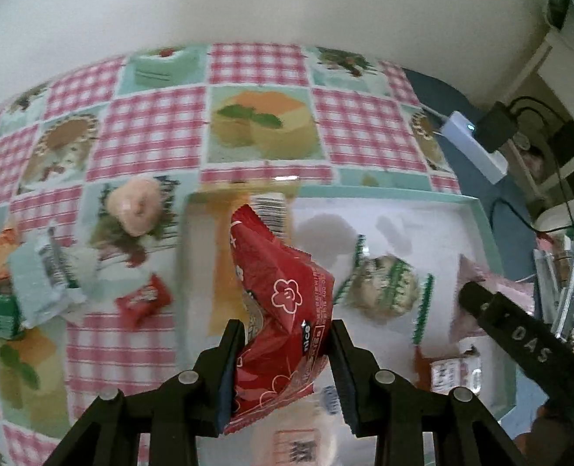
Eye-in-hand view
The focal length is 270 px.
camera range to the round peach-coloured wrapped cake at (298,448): 11.2 cm
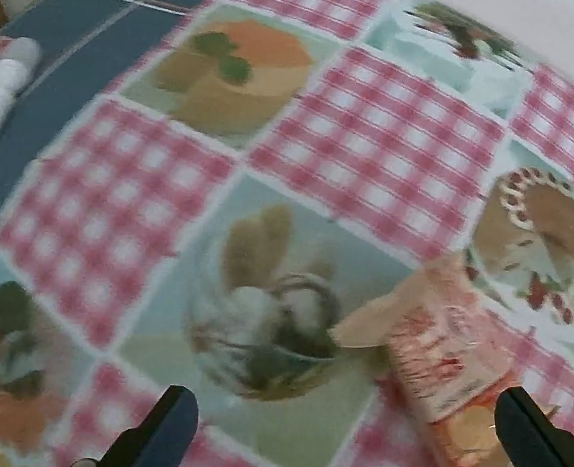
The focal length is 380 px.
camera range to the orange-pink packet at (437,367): 12.8 cm
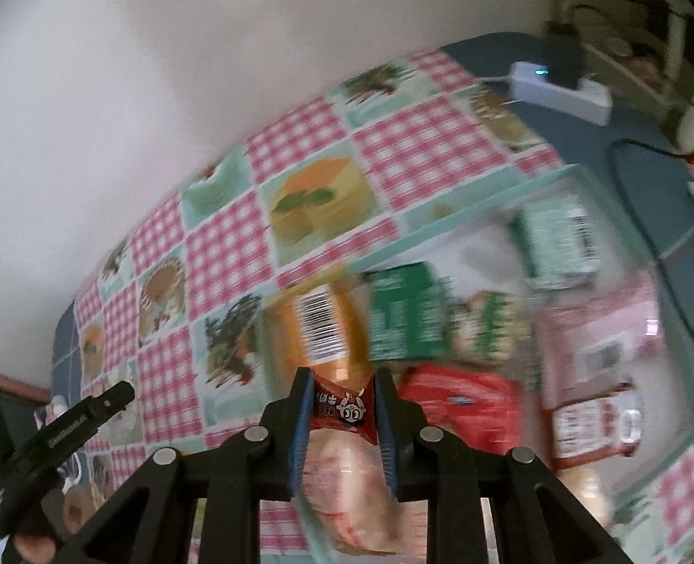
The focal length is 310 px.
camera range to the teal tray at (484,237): 21.8 cm
